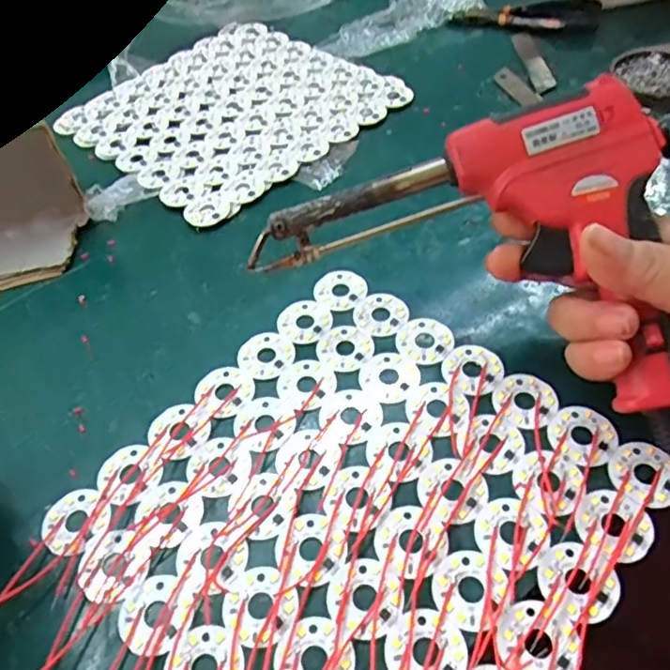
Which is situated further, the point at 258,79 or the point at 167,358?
the point at 258,79

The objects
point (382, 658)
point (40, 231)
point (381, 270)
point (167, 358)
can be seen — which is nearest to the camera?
point (382, 658)

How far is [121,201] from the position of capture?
0.430 metres

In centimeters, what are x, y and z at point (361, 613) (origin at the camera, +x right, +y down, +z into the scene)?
(1.1, 11.3, 24.6)

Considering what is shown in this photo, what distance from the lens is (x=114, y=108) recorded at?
514 millimetres

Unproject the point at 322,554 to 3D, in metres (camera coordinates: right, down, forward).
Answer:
(-0.005, 0.095, 0.263)

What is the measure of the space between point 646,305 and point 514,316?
8.6cm

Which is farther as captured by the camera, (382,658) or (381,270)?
(381,270)

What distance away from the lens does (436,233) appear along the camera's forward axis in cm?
38.9

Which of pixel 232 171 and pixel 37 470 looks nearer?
pixel 37 470

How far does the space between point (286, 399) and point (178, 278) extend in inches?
4.77

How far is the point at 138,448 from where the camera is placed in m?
0.305

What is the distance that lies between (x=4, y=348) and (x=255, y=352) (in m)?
0.153

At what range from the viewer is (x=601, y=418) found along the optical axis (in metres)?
0.292

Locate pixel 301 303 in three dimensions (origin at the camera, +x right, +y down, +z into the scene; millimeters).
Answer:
(-20, -18, 357)

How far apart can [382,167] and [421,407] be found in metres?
0.204

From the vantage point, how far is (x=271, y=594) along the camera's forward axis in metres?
0.254

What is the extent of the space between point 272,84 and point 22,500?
38.2cm

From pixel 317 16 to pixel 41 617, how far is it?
1.919 ft

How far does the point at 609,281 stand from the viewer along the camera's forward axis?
0.258m

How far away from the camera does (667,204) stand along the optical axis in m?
0.393

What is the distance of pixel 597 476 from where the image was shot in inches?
10.89

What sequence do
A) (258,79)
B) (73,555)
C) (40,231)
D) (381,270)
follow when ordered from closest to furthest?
1. (73,555)
2. (381,270)
3. (40,231)
4. (258,79)
